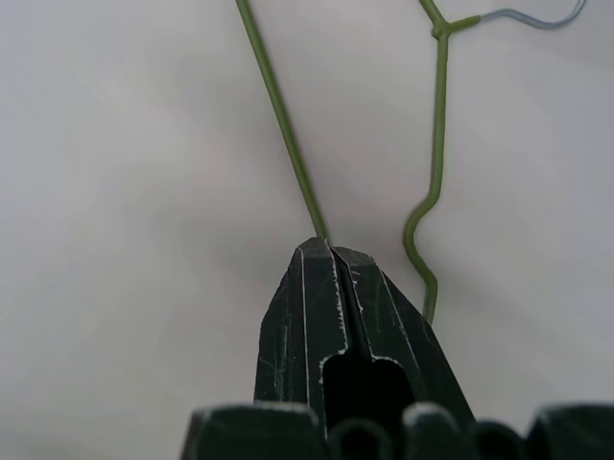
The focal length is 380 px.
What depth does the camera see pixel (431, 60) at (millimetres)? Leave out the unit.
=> 148
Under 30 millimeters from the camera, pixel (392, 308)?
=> no
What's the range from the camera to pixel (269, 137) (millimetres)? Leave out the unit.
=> 133
